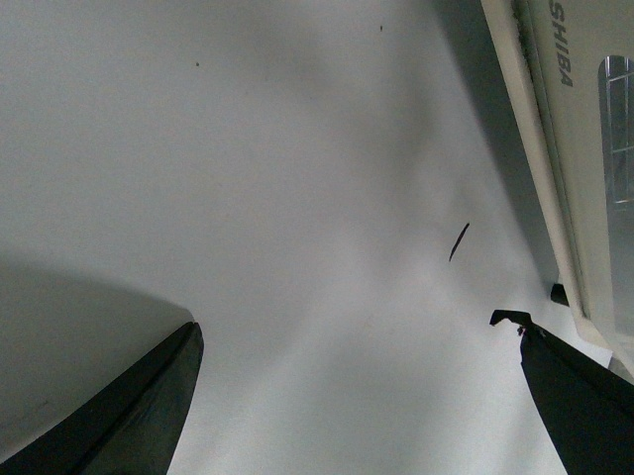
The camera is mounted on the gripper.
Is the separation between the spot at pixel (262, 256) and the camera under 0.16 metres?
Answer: Yes
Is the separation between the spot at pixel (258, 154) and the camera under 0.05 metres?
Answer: No
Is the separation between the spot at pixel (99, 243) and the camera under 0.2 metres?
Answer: Yes
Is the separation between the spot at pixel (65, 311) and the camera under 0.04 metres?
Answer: No
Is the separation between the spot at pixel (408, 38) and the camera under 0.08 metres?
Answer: No
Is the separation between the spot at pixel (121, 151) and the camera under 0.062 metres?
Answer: No
